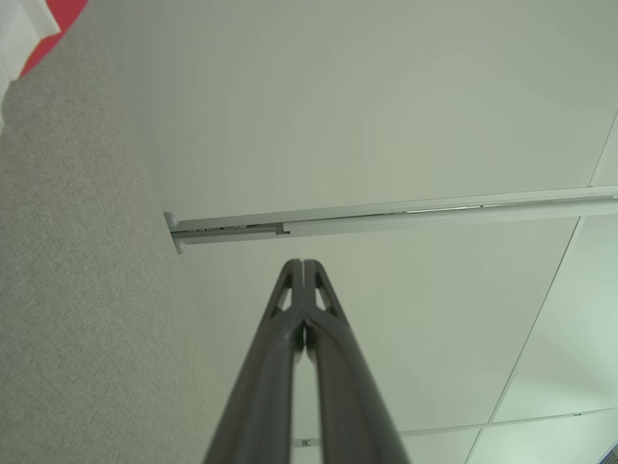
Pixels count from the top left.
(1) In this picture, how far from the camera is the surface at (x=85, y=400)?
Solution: Close to 18.8 cm.
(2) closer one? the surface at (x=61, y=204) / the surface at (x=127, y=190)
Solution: The surface at (x=61, y=204) is closest.
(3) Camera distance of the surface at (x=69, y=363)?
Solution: It's 18.0 cm away.
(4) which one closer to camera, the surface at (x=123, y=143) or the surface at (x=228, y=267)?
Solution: The surface at (x=123, y=143), it seems.
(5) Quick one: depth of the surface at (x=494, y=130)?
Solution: It's about 54.5 cm away.
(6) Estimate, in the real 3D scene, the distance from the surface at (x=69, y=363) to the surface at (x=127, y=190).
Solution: About 15.7 cm, straight-line.
